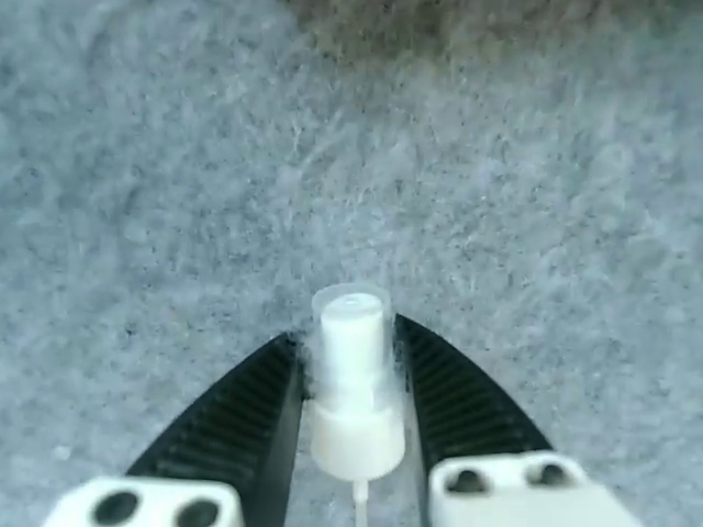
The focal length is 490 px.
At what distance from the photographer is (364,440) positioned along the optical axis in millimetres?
120

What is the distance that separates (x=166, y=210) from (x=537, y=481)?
10.8 centimetres

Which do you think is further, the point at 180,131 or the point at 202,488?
the point at 180,131

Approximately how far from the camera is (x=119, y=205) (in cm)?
13.4

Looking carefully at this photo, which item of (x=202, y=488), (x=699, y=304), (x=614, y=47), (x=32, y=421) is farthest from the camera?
(x=32, y=421)

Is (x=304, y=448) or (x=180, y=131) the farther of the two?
(x=304, y=448)

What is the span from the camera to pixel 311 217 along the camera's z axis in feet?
0.44

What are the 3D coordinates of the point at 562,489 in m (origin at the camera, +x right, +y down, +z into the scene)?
(0.031, 0.033, 0.073)

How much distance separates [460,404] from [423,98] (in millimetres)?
73

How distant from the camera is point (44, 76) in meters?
0.12

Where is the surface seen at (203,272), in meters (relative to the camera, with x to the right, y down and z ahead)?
(-0.041, 0.003, 0.141)

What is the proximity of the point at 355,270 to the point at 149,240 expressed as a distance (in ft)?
0.19

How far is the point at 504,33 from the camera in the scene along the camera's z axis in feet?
0.39

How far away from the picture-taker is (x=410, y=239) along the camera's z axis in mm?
136

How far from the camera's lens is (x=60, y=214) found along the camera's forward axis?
13.5 centimetres

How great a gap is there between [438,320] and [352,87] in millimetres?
68

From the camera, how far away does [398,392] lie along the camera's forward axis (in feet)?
0.40

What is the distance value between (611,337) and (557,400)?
0.082 feet

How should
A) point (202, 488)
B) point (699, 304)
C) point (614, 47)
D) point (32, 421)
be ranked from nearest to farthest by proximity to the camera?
1. point (202, 488)
2. point (614, 47)
3. point (699, 304)
4. point (32, 421)

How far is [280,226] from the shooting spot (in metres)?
0.14

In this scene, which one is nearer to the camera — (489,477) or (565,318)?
(489,477)

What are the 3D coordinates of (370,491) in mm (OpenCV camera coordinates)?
(7, 76, 166)

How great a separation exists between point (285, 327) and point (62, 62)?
0.09 metres
